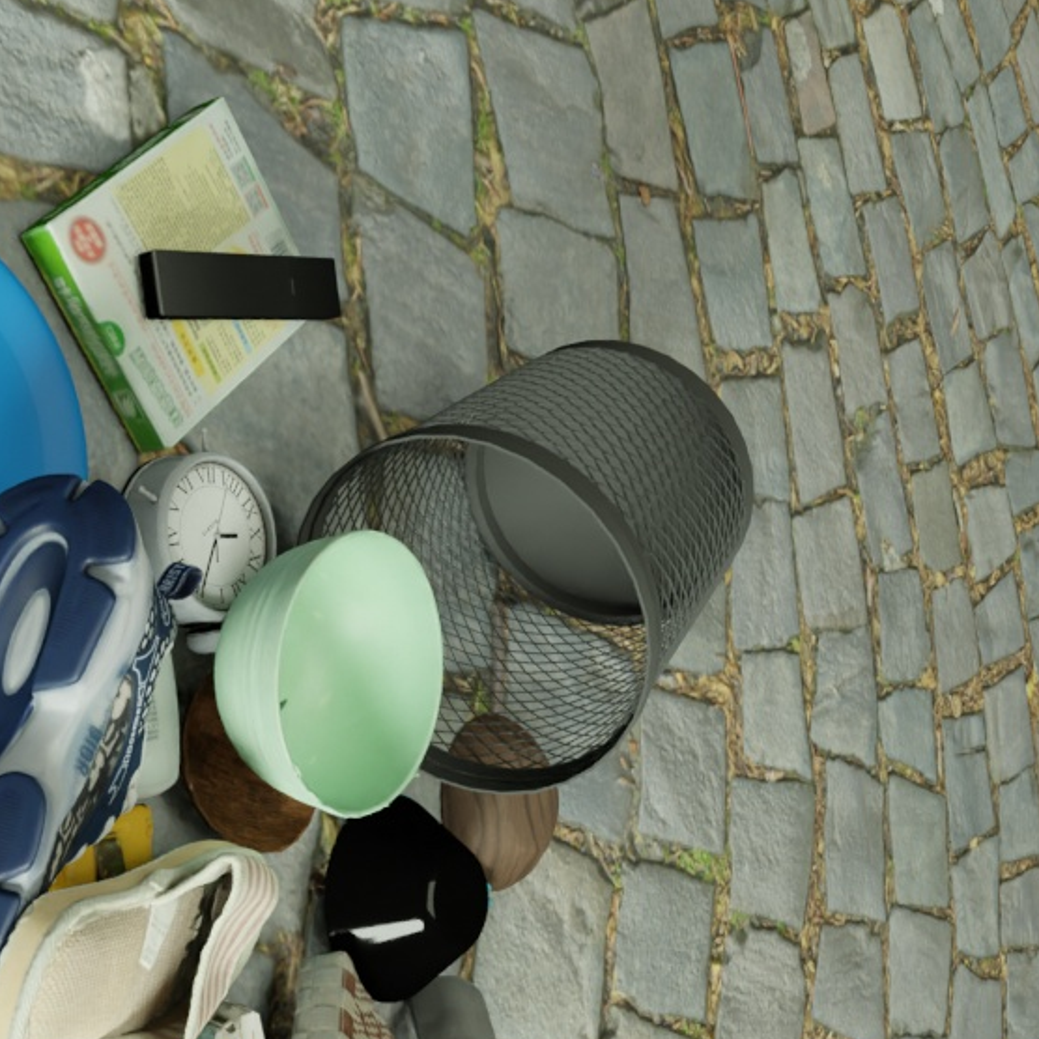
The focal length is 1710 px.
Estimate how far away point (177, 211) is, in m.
0.920
